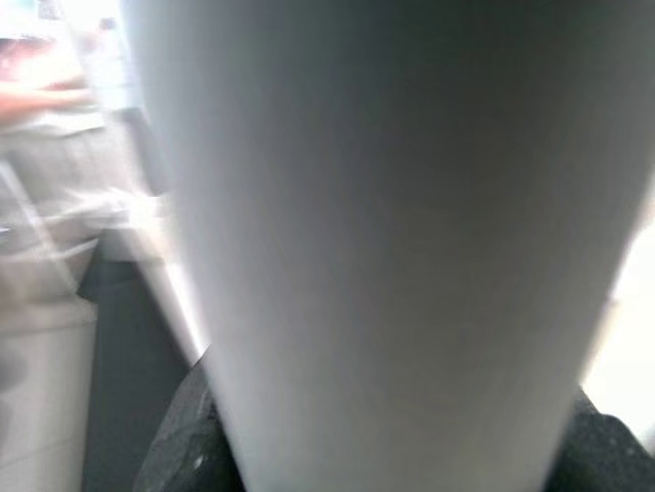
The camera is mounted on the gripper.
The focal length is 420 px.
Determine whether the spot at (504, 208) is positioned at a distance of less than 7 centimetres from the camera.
Yes.
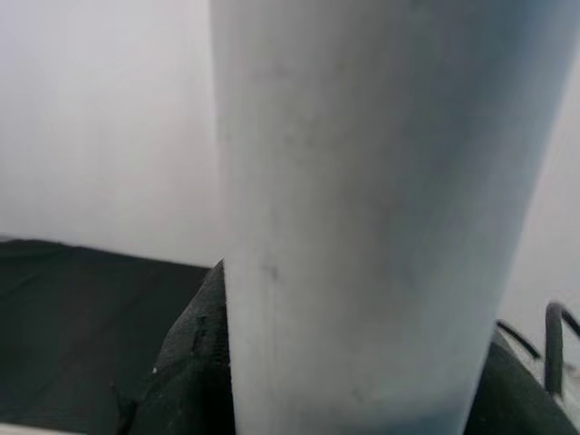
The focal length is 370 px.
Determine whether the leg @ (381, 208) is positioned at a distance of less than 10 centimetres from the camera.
Yes.
